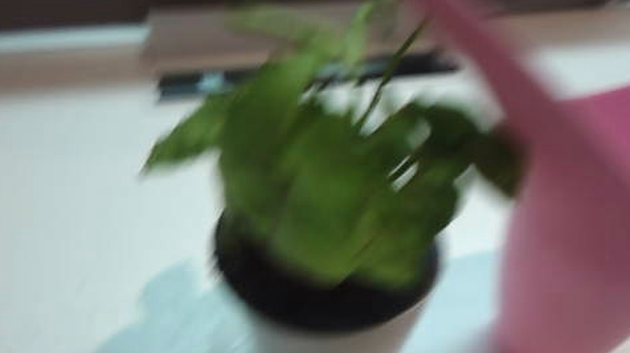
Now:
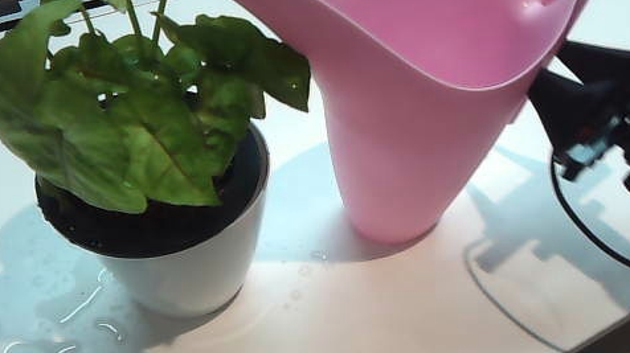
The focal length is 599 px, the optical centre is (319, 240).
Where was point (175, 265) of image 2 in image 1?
[331, 348]
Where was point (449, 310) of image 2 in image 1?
out of view
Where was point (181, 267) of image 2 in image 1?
[335, 352]
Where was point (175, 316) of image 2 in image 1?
out of view
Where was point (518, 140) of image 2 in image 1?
out of view
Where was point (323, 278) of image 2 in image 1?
out of view
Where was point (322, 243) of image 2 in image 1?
out of view
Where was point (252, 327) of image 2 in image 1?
out of view
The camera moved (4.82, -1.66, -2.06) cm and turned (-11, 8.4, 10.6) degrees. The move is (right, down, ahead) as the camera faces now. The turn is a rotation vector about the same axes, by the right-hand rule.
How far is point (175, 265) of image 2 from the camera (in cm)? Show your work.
Same point in image 1: (331, 348)
Lens distortion: small
Without the rotation = (331, 348) rotated by (11, -8.4, -10.6) degrees = (252, 237)
Disparity in x = 252 - 175 = 77 px
Pixels from centre = 252 - 319 = -67 px
Depth = (focal length * move right - pixels from centre * move ahead) / disparity = (599 * 4.82 - (-67) * (-2.06)) / 77 = (2887.18 - 138.02) / 77 = 2749.16 / 77 = 35.7 cm
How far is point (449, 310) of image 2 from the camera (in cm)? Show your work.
Same point in image 1: out of view, so can't triangulate
Depth by eye: about 47.9 cm
